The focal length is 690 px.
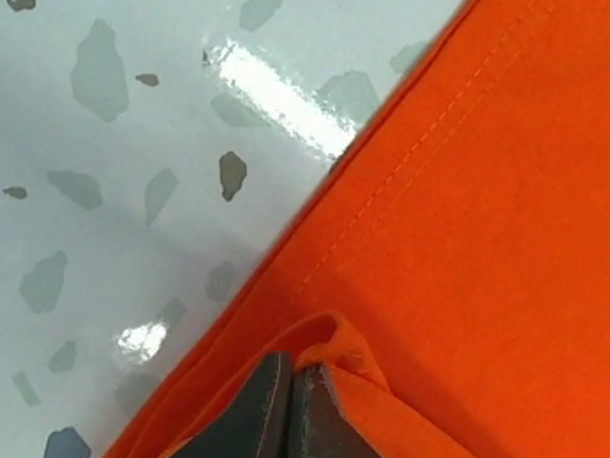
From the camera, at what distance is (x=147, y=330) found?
0.605ft

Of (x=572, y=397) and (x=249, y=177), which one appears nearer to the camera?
(x=249, y=177)

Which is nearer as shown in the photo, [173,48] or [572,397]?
[173,48]

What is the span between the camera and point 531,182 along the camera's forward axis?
200 millimetres

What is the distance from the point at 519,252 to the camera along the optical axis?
0.20 m

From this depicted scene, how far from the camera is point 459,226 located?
0.649ft

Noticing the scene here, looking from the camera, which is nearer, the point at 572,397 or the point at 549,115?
the point at 549,115

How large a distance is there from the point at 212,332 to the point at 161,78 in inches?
2.69

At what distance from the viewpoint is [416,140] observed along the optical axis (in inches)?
7.41

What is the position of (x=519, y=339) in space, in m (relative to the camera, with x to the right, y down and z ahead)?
(0.068, 0.035, 0.213)

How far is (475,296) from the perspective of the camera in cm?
20.5

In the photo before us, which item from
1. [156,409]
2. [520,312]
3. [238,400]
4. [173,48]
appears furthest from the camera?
[520,312]

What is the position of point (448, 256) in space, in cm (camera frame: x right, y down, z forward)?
(4.2, 0.8, 19.9)

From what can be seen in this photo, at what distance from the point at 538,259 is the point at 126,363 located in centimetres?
12.4

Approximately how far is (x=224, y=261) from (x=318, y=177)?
34 millimetres

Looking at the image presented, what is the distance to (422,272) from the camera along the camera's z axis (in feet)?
0.65

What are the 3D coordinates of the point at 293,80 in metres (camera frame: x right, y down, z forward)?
(-0.003, -0.038, 0.177)

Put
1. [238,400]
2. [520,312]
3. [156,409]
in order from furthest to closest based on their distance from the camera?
[520,312] > [156,409] > [238,400]

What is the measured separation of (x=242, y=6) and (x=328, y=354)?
91 mm

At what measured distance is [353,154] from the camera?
18.6 cm

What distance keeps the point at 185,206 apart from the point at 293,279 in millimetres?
35

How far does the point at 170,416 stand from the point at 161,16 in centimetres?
10.5

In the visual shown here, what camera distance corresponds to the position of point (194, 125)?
17.4 centimetres
